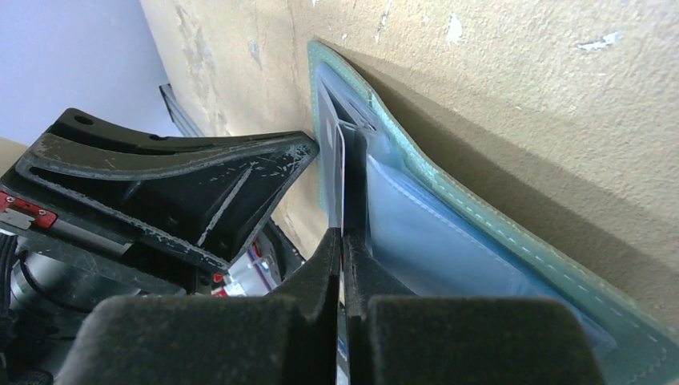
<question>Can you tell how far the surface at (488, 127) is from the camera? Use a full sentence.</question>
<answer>Looking through the camera, the surface at (488, 127) is about 10.1 centimetres away.</answer>
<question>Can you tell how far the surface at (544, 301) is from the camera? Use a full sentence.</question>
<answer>Looking through the camera, the surface at (544, 301) is about 3.4 centimetres away.</answer>
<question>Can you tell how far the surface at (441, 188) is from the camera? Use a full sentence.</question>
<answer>Looking through the camera, the surface at (441, 188) is about 10.8 centimetres away.</answer>
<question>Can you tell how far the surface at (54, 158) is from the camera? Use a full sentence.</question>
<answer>Looking through the camera, the surface at (54, 158) is about 13.5 centimetres away.</answer>
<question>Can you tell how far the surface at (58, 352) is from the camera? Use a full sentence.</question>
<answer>Looking through the camera, the surface at (58, 352) is about 18.0 centimetres away.</answer>
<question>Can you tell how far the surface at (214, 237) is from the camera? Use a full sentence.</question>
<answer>Looking through the camera, the surface at (214, 237) is about 18.2 centimetres away.</answer>
